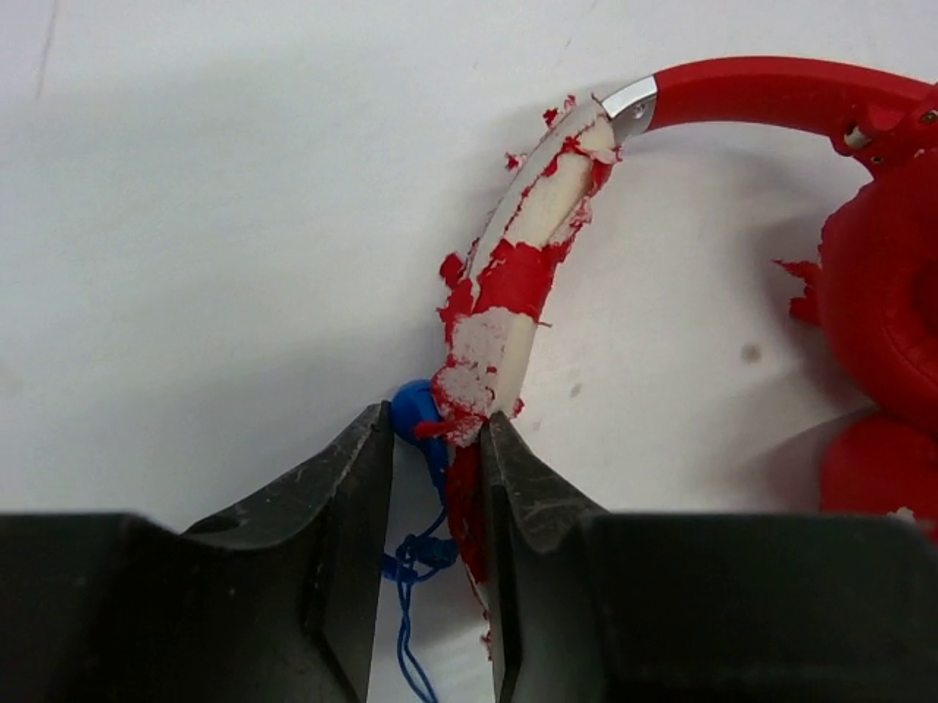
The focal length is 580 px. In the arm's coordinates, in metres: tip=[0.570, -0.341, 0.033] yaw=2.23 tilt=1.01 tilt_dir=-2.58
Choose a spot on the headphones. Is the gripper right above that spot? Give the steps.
Headphones: pixel (871, 284)
Spot straight below the gripper: (437, 421)
Offset right in the picture ≈ 0.099 m
Offset up in the picture ≈ 0.031 m
Picture right, in the arm's axes = (cos(yaw), sin(yaw)) = (cos(2.23), sin(2.23)) = (-0.612, 0.790)
Picture up, in the arm's axes = (-sin(yaw), cos(yaw)) = (-0.790, -0.612)
Move = offset right × picture right + offset up × picture up = 0.099 × (-0.612, 0.790) + 0.031 × (-0.790, -0.612) = (-0.085, 0.059) m
Goal = tip + move = (0.570, -0.341) + (-0.085, 0.059) = (0.485, -0.282) m
Distance to move = √((-0.085)² + 0.059²) = 0.103 m
Lined up (within 0.02 m)? 0.103 ≥ 0.02, so no
